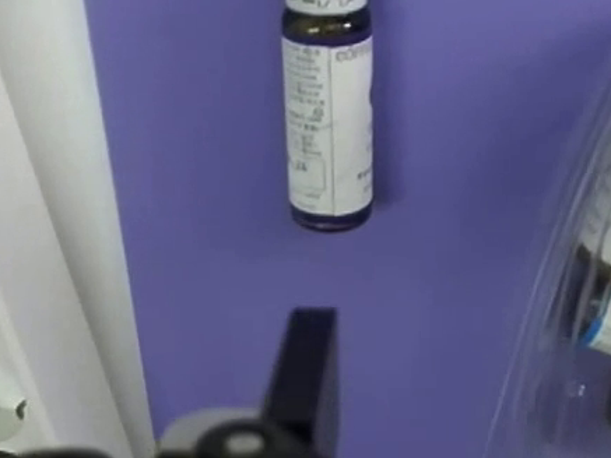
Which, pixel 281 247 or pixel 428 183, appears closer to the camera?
pixel 428 183

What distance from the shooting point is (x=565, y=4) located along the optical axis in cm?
26.8

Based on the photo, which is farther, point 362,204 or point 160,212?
point 160,212

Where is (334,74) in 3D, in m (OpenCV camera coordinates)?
(0.008, -0.041, 0.270)

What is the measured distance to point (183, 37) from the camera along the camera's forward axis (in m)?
0.301

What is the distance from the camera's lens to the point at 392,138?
30.1cm

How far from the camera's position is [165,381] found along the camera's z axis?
1.220ft

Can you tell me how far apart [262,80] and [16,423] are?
5.64 inches

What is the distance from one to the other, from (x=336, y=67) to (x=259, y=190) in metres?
0.065

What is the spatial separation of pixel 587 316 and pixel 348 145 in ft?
0.284

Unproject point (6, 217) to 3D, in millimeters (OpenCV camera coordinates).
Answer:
(-90, -4, 324)

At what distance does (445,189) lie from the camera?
305 mm

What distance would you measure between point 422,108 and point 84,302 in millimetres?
142

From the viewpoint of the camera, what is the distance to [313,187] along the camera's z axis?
29.0cm

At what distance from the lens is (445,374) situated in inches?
13.40

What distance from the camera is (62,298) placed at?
34.9 cm

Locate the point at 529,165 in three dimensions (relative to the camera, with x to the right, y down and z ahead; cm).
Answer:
(6.5, -1.9, 29.4)

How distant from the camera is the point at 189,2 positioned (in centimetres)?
29.5

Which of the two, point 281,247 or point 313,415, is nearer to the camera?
point 313,415

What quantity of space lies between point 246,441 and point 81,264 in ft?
0.814

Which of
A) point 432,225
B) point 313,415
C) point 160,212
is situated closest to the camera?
point 313,415

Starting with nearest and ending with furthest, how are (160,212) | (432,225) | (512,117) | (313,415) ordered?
(313,415)
(512,117)
(432,225)
(160,212)

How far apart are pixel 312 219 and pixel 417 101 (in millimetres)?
46
